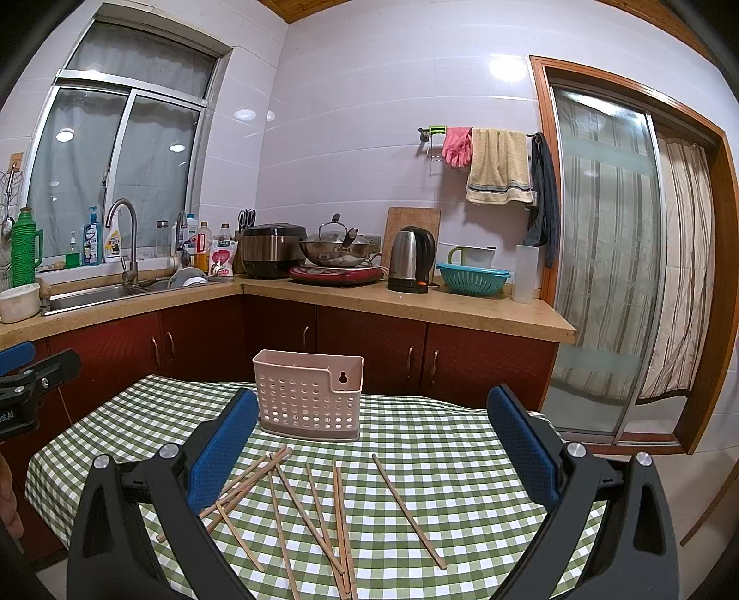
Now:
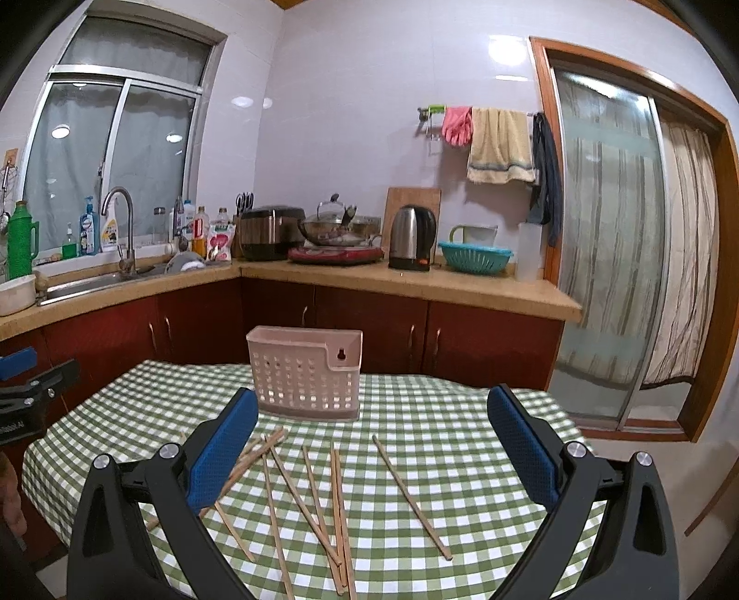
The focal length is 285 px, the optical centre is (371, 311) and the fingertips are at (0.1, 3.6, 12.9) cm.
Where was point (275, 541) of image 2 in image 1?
[283, 552]
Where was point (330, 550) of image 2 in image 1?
[334, 560]
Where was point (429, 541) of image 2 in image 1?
[425, 552]
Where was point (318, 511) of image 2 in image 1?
[321, 525]
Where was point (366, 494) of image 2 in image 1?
[367, 509]
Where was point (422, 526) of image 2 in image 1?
[419, 539]
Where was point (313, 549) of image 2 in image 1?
[318, 560]
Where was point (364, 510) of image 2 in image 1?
[365, 524]
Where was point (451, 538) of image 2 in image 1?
[445, 550]
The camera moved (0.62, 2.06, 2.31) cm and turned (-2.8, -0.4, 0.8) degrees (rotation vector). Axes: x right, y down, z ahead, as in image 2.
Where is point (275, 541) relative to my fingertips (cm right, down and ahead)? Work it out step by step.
In image 1: (283, 552)
Lens distortion: significant, but it mostly cancels in the depth
With the camera's turn undone = (283, 552) rotated by (2.8, 0.4, -0.8) degrees = (292, 530)
Parallax in x = 292 - 275 = 17 px
Pixels from centre = 292 - 371 = -79 px
Depth = (focal length · move right - pixels from centre · move ahead) / parallax = (285 · 0.62 - (-79) · 2.31) / 17 = (176.7 - (-182.49)) / 17 = 359.19 / 17 = 21.1 cm
Right of the camera ≈ -10.1 cm
Down from the camera ≈ 24.2 cm
Offset = (right, down, depth) - fingertips = (-10.1, 24.2, 21.1) - (0.1, 3.6, 12.9) = (-10.2, 20.6, 8.2) cm
Would closing now pinch that exact spot? no
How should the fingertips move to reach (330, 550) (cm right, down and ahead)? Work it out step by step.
In image 1: (334, 560)
Lens distortion: too large to triangulate
Depth by eye ≈ 21.9 cm
Right of the camera ≈ -4.4 cm
Down from the camera ≈ 25.4 cm
Offset = (right, down, depth) - fingertips = (-4.4, 25.4, 21.9) - (0.1, 3.6, 12.9) = (-4.5, 21.8, 9.0) cm
Would closing now pinch that exact spot? no
